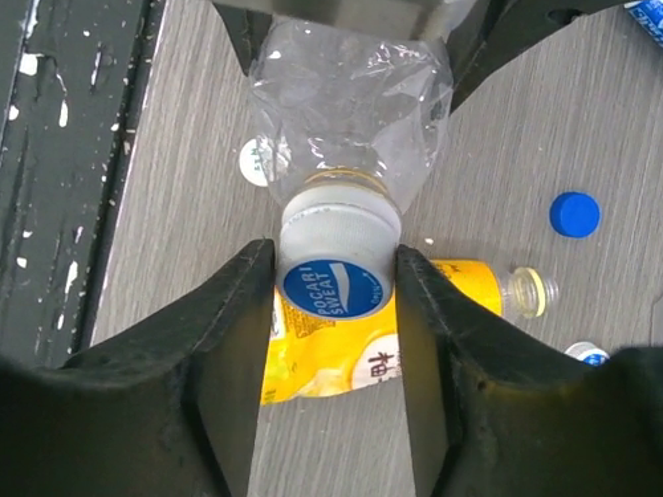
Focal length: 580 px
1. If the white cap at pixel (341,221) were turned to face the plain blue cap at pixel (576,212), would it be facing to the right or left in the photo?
Right.
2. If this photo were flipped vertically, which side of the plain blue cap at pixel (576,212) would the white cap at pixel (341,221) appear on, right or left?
Left.
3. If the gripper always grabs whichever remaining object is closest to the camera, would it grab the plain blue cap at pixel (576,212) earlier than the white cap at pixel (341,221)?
No.
